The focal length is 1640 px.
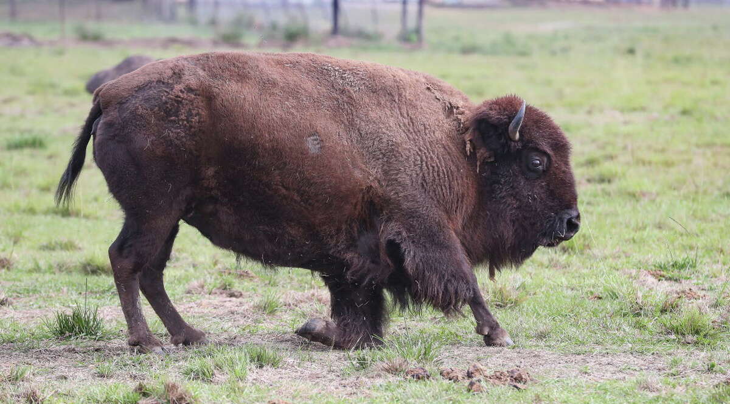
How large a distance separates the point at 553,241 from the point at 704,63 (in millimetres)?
27112

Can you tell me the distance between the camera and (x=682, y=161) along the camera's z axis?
818 inches

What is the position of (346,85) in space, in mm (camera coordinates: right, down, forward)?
(-126, -787, 11086)

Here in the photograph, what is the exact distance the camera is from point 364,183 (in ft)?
34.5

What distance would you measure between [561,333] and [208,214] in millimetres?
2436

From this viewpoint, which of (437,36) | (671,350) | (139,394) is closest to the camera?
(139,394)

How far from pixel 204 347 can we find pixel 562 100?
66.2 feet

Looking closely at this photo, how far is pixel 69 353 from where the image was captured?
10297mm

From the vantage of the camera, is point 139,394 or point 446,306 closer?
point 139,394

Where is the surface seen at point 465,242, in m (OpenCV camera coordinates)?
(0.68, 0.28, 11.06)

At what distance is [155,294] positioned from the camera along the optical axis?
1088 cm

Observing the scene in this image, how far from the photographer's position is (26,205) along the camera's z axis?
1894 centimetres

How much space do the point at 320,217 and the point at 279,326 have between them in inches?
54.2

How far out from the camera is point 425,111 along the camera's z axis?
11180mm

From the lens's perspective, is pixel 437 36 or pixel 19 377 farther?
pixel 437 36

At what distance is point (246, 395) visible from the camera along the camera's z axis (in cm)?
841

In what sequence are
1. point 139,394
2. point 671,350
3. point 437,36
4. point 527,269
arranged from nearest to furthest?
point 139,394 → point 671,350 → point 527,269 → point 437,36

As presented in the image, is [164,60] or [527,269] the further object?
[527,269]

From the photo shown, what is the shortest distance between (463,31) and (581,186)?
160ft

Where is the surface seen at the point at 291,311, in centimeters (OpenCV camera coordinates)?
(-56, 83, 1242)

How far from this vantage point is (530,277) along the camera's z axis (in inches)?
532

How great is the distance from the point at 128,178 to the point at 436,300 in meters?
2.10

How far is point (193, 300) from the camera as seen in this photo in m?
12.9
